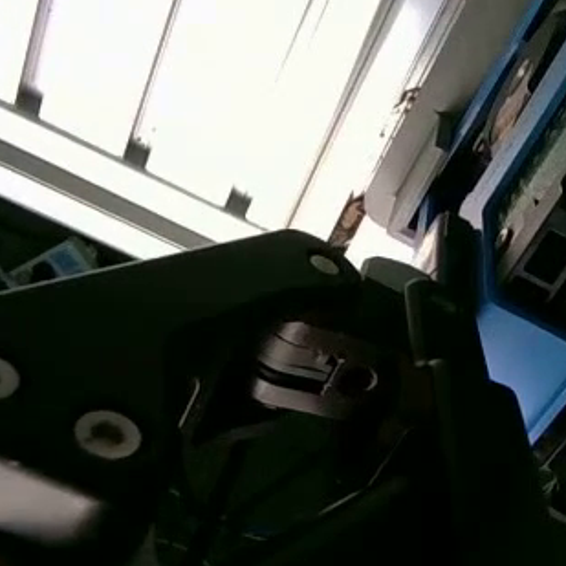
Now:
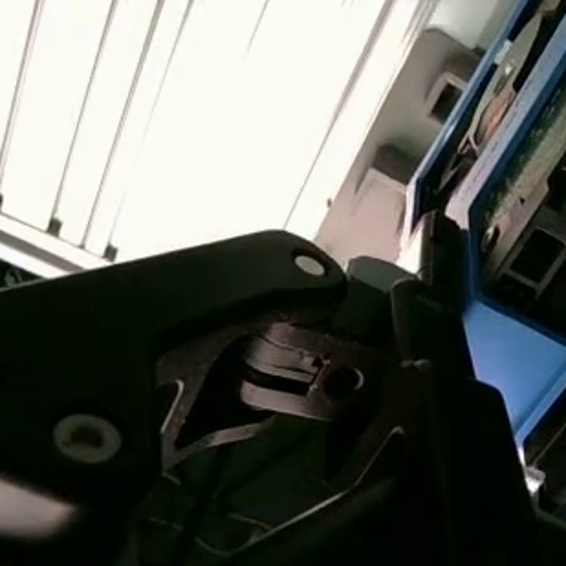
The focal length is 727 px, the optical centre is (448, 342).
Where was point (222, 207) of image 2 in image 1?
out of view
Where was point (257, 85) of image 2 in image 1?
out of view
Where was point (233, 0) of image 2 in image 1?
out of view
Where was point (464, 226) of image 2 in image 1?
moved
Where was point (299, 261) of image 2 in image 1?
on the gripper
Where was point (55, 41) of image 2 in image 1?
out of view
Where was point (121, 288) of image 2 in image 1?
on the gripper
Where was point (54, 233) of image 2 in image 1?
out of view
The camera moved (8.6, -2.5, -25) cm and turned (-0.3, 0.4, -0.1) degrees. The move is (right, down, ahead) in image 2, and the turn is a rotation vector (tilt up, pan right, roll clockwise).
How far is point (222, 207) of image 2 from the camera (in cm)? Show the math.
Same point in image 1: out of view, so can't triangulate
Depth ≈ 48.7 cm
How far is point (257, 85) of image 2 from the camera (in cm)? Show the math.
Same point in image 1: out of view, so can't triangulate
Depth ≈ 44.5 cm
